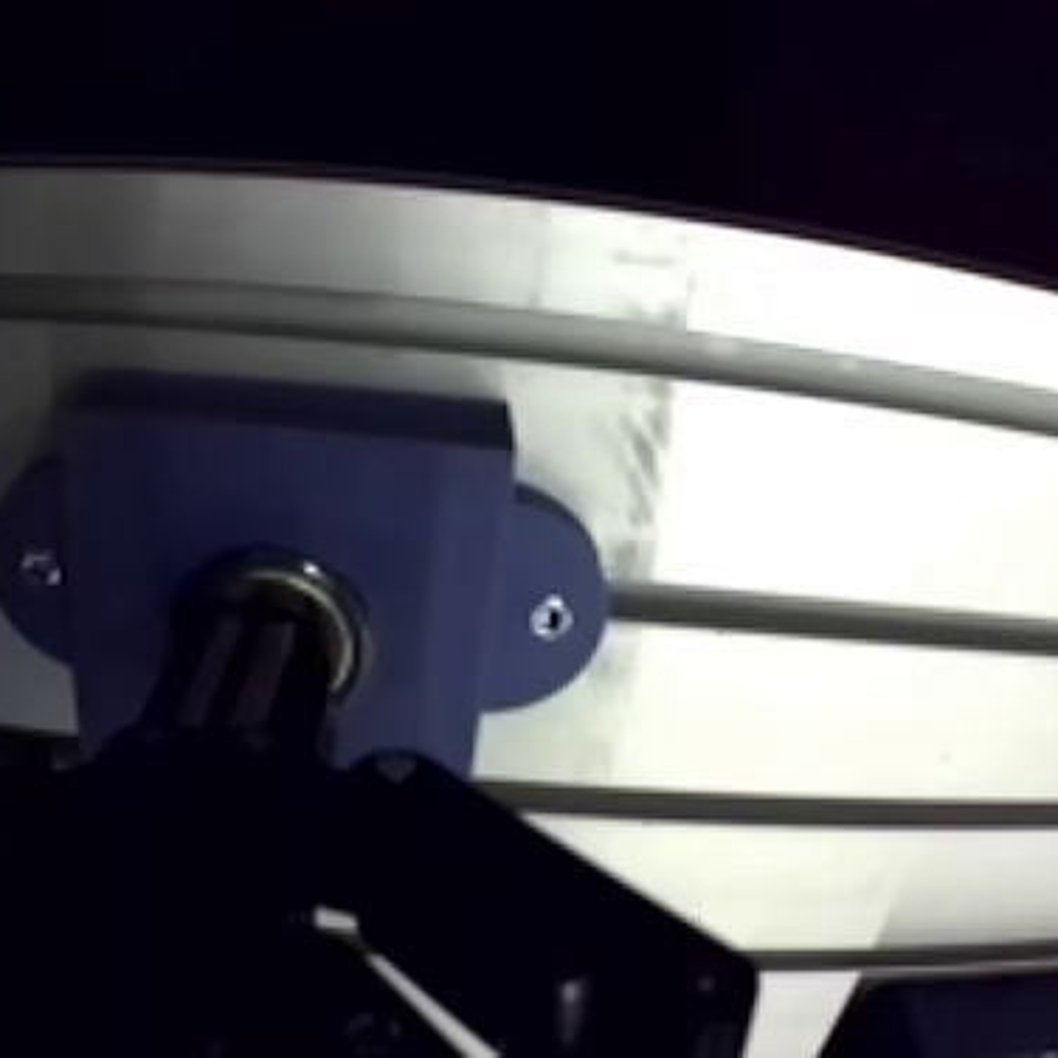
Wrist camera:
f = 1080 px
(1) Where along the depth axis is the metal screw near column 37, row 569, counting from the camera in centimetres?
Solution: 20 centimeters.
